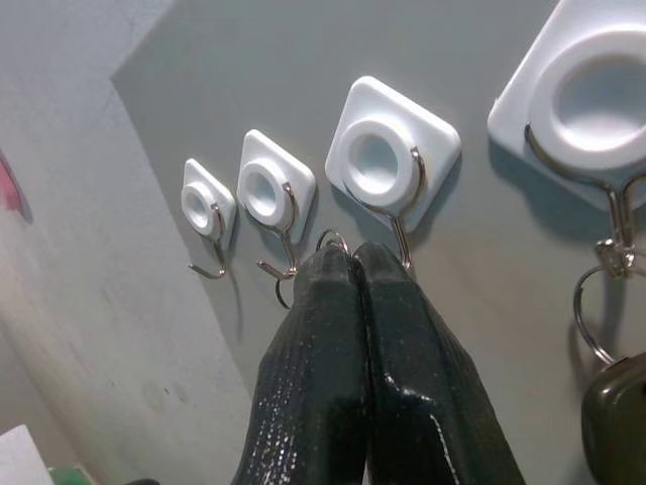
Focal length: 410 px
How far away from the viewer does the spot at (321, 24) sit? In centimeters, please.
13.1 cm
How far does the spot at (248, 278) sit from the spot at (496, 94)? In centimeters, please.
15.4 cm
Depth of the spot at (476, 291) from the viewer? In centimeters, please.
12.5 cm
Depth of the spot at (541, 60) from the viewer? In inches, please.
3.5 in
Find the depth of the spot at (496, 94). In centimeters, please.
10.2 cm
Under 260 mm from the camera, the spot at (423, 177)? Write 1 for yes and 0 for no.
1
